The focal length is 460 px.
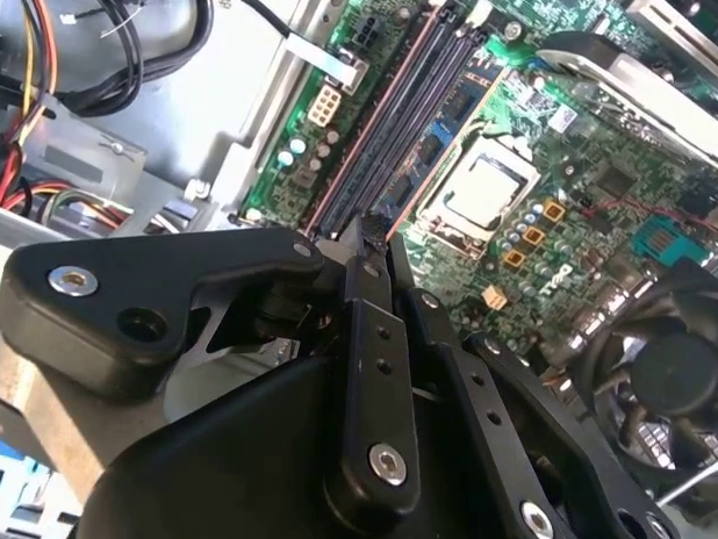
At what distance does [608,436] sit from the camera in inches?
9.38

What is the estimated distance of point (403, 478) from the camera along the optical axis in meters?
0.06

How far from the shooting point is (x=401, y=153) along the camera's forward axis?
10.11 inches

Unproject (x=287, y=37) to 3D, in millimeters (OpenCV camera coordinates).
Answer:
(-35, -113, 222)

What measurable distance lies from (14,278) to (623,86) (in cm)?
20.7

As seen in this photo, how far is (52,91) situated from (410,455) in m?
0.23

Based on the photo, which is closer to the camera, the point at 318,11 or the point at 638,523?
the point at 638,523

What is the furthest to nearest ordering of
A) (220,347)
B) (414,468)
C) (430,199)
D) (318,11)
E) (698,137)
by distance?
(430,199) > (318,11) > (698,137) > (220,347) > (414,468)

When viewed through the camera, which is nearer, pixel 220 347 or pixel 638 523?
pixel 638 523

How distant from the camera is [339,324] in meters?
0.10

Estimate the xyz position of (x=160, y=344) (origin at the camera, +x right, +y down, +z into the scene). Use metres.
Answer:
(-0.029, 0.011, 0.067)

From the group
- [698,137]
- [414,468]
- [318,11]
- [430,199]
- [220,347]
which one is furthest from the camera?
[430,199]

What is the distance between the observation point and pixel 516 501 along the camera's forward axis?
66 millimetres

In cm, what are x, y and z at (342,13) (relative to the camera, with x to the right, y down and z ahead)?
(-0.8, -12.8, 22.8)

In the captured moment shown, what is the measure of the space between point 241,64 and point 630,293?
0.866 ft

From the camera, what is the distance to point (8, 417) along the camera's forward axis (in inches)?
2.84

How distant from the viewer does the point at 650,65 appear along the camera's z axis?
9.57 inches

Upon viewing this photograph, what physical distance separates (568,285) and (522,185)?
0.09 meters

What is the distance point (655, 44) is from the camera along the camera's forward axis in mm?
238

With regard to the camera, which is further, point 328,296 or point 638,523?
point 328,296

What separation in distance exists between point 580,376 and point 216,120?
26.1 cm

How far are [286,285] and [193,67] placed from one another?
0.20 meters

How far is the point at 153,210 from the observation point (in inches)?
9.71
